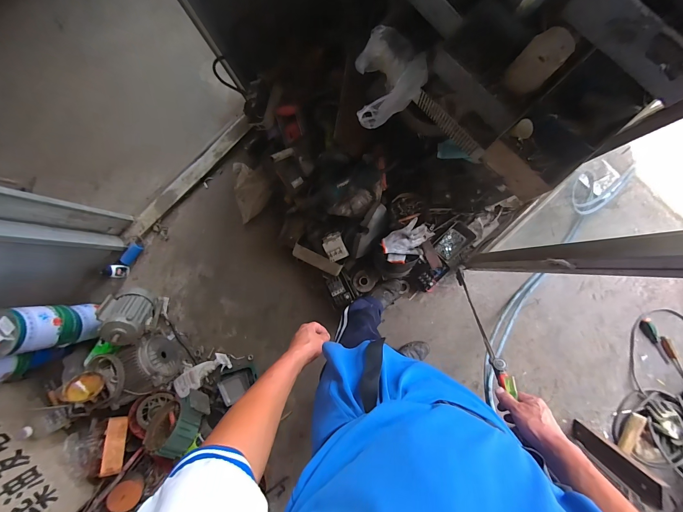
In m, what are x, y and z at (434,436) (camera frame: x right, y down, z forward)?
(0.096, 0.185, 0.297)

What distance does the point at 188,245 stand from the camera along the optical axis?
1407mm

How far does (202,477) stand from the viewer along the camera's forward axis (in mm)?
275

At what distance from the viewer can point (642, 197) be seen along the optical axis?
1.208 meters

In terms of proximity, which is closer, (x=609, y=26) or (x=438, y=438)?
(x=438, y=438)

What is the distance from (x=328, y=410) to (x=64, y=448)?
158.9cm

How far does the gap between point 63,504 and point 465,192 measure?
209.3 centimetres

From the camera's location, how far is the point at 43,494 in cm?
116.8

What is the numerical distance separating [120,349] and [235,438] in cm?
129.9

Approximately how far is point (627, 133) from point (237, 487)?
0.760m

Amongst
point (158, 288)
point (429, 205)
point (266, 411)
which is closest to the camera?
point (266, 411)

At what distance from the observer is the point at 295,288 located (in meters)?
1.370

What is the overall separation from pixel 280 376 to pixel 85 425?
1.511 m

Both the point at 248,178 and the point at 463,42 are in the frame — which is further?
the point at 248,178

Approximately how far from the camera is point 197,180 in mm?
1373

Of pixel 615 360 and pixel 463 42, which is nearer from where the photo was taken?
pixel 463 42

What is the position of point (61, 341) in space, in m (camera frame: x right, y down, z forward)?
(-1.129, 0.346, 1.169)

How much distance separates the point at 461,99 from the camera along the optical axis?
0.697m

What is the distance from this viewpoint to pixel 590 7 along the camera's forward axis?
0.427m

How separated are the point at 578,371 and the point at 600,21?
1.294 meters

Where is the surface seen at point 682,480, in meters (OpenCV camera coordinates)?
(1.281, 0.844, 1.087)

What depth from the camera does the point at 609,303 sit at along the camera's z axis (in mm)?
1213

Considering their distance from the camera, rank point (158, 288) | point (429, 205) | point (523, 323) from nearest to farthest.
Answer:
point (429, 205), point (523, 323), point (158, 288)
